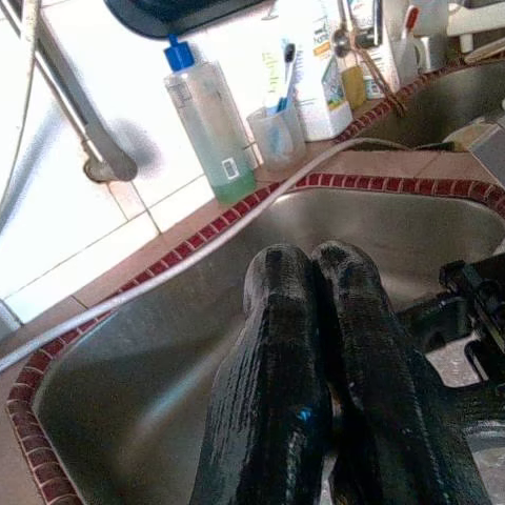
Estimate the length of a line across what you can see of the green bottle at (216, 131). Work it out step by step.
True span ≈ 20.0 cm
Opposite edges: (177, 43), (245, 194)
Span in the image = √((245 − 177)² + (194 − 43)²) = 166 px
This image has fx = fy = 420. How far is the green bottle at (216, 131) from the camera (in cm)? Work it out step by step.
Depth = focal length × true span ÷ span in the image = 420 × 20.0 ÷ 166 = 50.6 cm
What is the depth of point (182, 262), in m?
0.482
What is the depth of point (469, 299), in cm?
15.0
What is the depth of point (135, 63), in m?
0.510
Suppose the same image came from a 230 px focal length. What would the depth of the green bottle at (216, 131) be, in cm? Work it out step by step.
Depth = focal length × true span ÷ span in the image = 230 × 20.0 ÷ 166 = 27.7 cm
